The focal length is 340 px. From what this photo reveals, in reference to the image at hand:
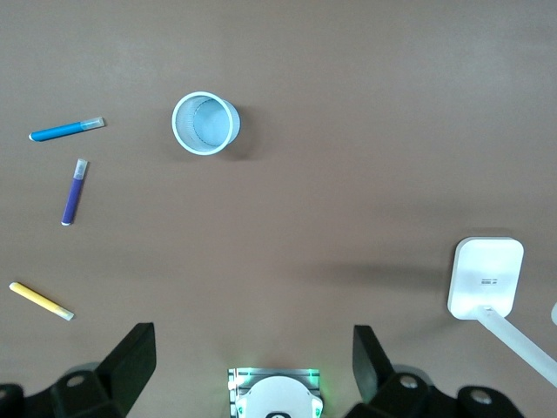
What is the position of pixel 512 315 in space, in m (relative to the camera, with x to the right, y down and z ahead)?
(0.469, 0.214, 0.676)

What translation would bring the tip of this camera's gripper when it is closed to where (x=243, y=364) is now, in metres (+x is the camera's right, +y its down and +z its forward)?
(-0.070, 0.271, 0.557)

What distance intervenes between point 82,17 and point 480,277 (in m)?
0.838

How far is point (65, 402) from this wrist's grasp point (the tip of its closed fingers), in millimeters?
85

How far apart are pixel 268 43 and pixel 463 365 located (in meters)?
0.746

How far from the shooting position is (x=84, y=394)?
0.325 feet

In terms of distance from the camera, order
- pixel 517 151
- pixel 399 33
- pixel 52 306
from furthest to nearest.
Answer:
pixel 52 306, pixel 517 151, pixel 399 33

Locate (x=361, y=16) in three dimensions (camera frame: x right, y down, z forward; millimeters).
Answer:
(130, -311, 537)

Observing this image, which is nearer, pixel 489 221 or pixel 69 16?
pixel 69 16

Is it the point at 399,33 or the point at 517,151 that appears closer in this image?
the point at 399,33

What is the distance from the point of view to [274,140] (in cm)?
59.3

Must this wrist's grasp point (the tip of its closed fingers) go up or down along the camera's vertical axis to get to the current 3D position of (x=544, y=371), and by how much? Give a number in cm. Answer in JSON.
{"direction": "down", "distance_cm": 17.9}

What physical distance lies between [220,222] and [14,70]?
1.427ft

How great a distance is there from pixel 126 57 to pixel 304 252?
463 mm

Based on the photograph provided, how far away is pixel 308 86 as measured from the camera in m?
0.567

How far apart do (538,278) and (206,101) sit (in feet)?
2.328

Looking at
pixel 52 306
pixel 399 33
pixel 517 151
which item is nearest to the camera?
pixel 399 33

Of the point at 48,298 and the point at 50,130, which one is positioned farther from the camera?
the point at 48,298

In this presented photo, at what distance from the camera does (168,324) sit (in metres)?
0.698

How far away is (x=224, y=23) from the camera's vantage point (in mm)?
544

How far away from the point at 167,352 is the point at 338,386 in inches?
14.90

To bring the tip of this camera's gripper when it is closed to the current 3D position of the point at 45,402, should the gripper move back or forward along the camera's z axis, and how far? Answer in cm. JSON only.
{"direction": "back", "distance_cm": 6.2}

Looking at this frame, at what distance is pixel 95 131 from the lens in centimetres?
59.4

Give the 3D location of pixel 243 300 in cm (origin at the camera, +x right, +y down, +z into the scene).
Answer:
(-7.5, 18.1, 67.8)

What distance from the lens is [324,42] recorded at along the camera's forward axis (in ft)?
1.797

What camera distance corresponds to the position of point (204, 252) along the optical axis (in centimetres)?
65.2

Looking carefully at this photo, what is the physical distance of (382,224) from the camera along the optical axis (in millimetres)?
630
